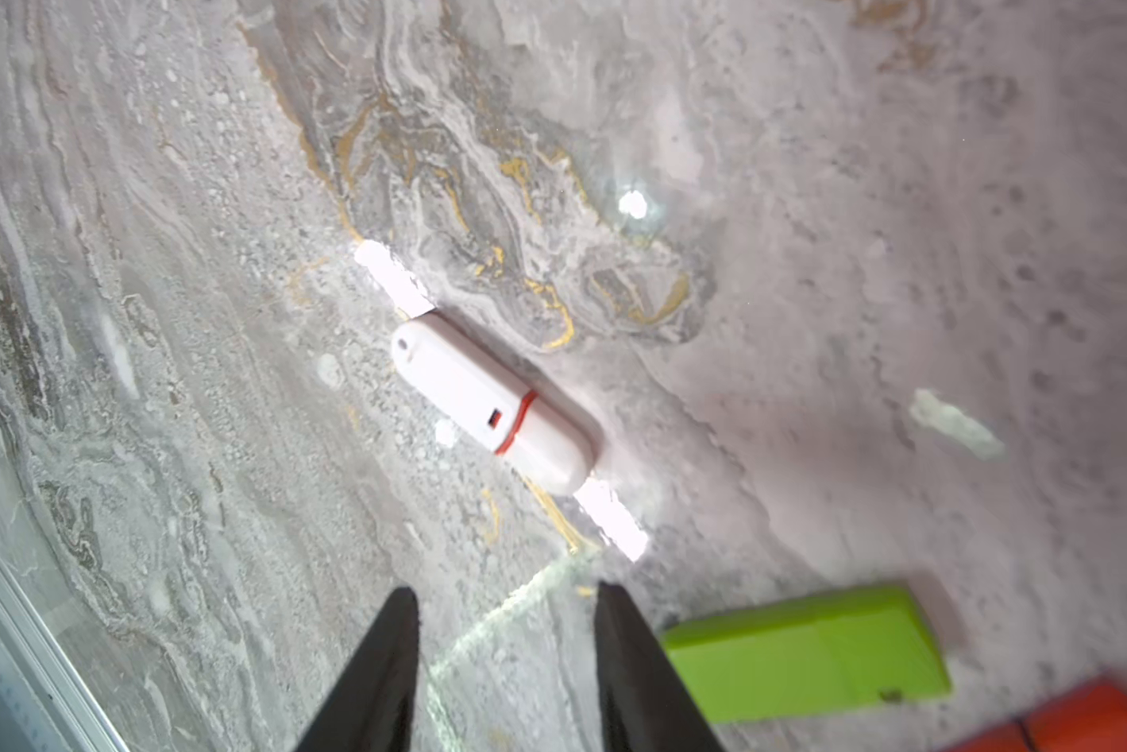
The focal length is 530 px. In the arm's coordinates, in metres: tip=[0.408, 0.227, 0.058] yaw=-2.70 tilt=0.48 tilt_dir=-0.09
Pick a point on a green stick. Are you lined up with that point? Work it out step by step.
Green stick: at (804, 660)
Spot straight below the gripper: (577, 492)
Gap right in the picture ~ 0.051 m
Gap up in the picture ~ -0.019 m
Picture right, in the arm's axes = (cos(yaw), sin(yaw)) = (cos(-2.70), sin(-2.70)) = (-0.904, -0.427)
Picture up, in the arm's axes = (-sin(yaw), cos(yaw)) = (0.427, -0.904)
Move = gap right * picture right + gap up * picture up = 0.051 * (-0.904, -0.427) + (-0.019) * (0.427, -0.904) = (-0.054, -0.005) m
New position = tip + move = (0.408, 0.227) + (-0.054, -0.005) = (0.354, 0.222) m
Length of the move = sqrt((-0.054)**2 + (-0.005)**2) = 0.054 m
Lined up (within 0.02 m)? 0.054 >= 0.02, so no
